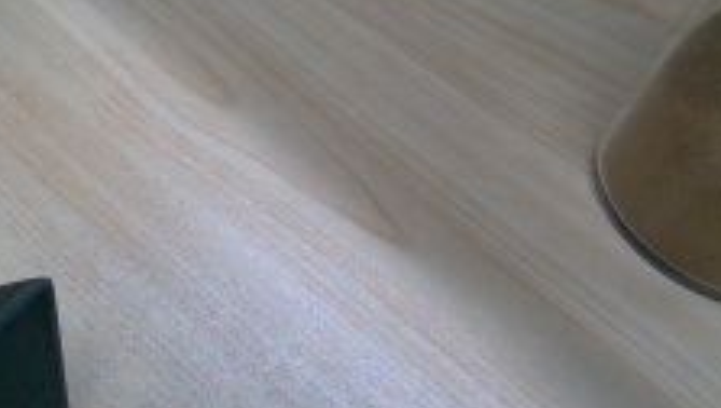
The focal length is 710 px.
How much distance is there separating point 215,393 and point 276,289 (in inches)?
0.90

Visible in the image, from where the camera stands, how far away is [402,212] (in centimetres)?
14.5

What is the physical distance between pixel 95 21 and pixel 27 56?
0.019m

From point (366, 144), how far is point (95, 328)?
70 millimetres

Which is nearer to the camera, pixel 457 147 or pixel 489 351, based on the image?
pixel 489 351

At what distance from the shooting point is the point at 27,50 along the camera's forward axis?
0.492ft

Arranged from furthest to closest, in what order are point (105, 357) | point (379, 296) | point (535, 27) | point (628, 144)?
point (535, 27) > point (628, 144) > point (379, 296) > point (105, 357)

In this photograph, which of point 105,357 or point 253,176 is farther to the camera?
point 253,176

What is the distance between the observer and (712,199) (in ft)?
0.455

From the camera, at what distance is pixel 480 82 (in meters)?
0.179

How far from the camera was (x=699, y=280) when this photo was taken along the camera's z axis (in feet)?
0.488

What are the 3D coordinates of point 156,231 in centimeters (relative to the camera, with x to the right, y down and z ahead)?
(-3.7, 0.5, 12.8)

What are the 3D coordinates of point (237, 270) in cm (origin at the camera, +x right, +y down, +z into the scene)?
(-2.2, 1.2, 12.7)

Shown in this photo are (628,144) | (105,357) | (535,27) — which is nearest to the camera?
(105,357)

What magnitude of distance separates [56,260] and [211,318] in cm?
2.9

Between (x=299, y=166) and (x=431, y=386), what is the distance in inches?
2.10

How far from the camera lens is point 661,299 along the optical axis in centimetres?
14.7

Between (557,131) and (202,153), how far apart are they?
8.7cm

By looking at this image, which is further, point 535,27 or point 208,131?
point 535,27

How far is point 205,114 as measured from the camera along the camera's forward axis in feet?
0.492

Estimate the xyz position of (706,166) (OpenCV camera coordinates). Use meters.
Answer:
(0.066, -0.007, 0.138)

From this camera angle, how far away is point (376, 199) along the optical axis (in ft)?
0.478

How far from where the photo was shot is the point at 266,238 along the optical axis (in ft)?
0.436
